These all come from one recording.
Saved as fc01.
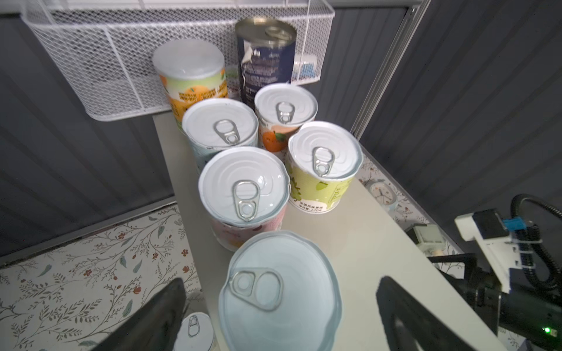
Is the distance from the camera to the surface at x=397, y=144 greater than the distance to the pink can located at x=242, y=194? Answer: yes
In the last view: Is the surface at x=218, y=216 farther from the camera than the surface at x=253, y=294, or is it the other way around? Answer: the surface at x=218, y=216
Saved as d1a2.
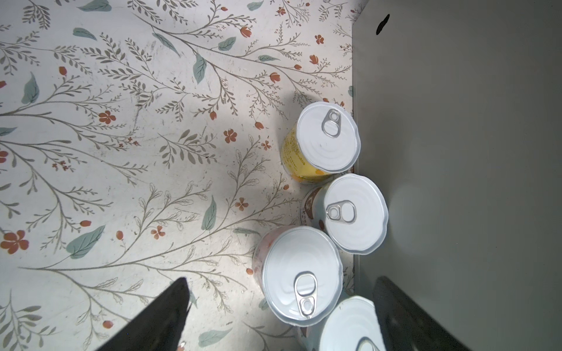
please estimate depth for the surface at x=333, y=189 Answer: around 19.6 cm
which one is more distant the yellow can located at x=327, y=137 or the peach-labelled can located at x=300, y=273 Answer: the yellow can
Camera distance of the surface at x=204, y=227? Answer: around 21.3 cm
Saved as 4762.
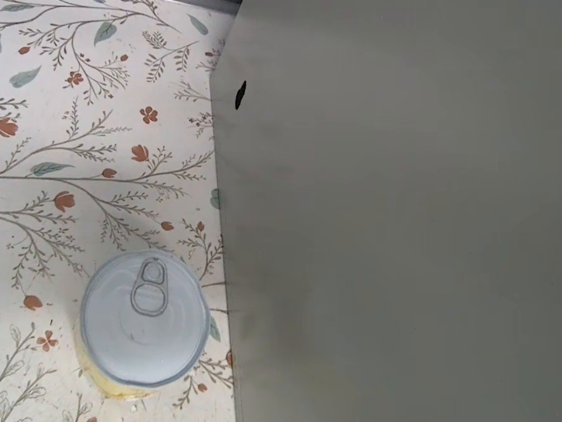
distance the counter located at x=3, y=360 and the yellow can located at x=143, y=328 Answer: around 10.0 cm
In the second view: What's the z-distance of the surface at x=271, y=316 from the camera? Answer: around 21.2 cm
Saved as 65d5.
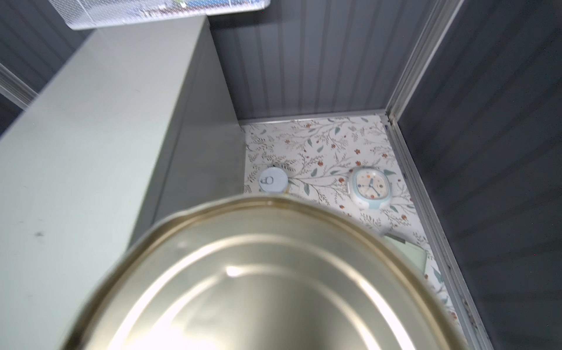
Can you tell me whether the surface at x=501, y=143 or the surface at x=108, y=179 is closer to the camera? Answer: the surface at x=108, y=179
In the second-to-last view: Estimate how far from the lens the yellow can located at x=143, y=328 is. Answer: around 23.0 cm
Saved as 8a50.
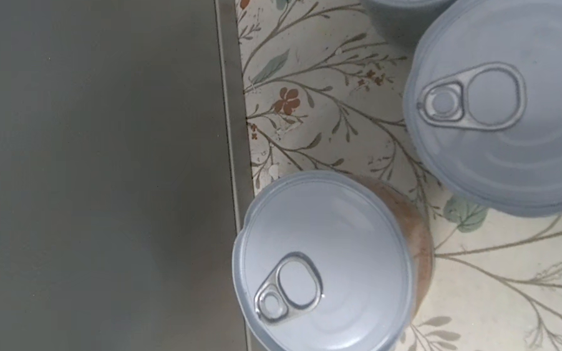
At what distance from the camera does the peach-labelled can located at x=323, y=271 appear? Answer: around 17.0 cm
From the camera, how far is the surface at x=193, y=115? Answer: around 21.3 cm
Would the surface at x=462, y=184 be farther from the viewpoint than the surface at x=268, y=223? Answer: no
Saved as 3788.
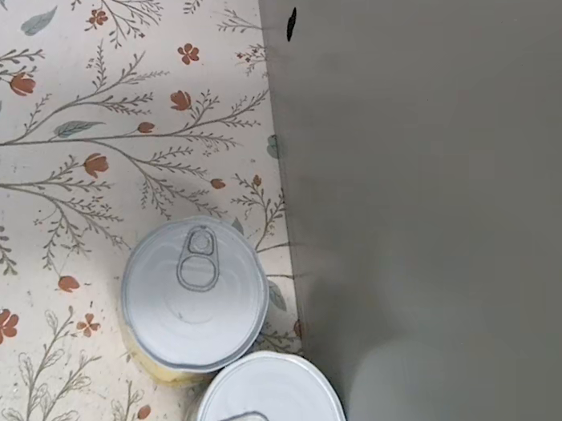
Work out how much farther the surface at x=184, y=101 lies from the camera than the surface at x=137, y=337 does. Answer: around 12.0 cm
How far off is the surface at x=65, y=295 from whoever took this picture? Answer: around 31.6 cm
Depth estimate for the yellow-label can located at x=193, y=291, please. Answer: around 27.6 cm
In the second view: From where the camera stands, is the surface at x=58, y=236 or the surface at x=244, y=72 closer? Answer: the surface at x=58, y=236
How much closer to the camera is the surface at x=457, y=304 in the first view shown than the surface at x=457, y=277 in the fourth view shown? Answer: 26.2 cm
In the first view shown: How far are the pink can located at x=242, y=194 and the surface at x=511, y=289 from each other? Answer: around 35.2 cm
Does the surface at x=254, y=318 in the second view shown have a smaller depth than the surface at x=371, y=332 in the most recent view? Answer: yes
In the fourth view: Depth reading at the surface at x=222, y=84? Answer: around 42.8 cm
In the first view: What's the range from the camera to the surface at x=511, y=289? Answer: around 24.6 cm
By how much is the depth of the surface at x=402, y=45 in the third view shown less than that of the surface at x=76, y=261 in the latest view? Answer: 14.7 cm
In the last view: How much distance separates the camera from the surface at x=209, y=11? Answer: around 41.5 cm
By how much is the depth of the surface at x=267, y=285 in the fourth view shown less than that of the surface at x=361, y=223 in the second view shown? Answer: 11.6 cm
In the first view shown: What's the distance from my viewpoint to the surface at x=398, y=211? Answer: around 66.1 cm
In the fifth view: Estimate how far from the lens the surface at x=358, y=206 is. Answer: around 16.5 cm
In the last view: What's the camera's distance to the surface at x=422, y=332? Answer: around 20.7 cm
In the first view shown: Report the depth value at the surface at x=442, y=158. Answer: around 61.9 cm
